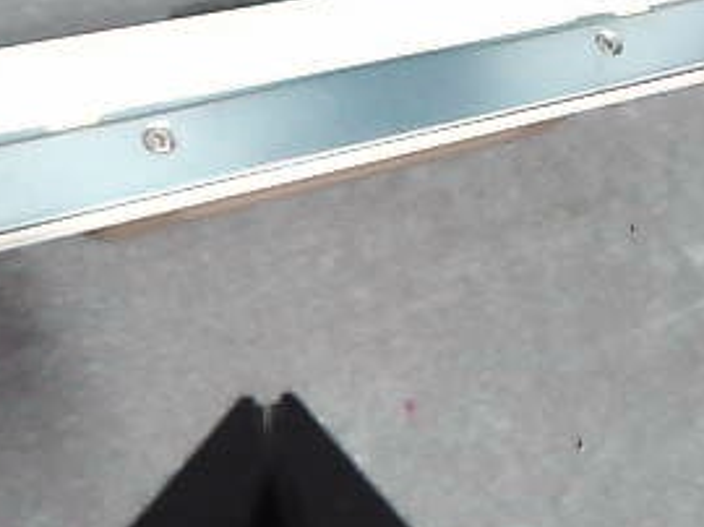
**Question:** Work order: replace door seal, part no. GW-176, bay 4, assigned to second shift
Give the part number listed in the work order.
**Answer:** GW-176

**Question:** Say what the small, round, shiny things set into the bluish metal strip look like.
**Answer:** They look like the heads of screws or similar fasteners.

**Question:** Can you estimate how far the spot at pixel <181, 108> is from the spot @ <277, 126>? Use centimetres.
**Answer:** 2.1 centimetres

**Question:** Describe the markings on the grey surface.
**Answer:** The mottled grey surface has a small pinkish-red spot and a couple of tiny dark specks.

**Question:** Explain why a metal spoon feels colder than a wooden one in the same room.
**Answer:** Metal conducts heat away from your hand faster than wood does.

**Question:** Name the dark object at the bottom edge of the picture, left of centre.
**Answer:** Black gripper fingers

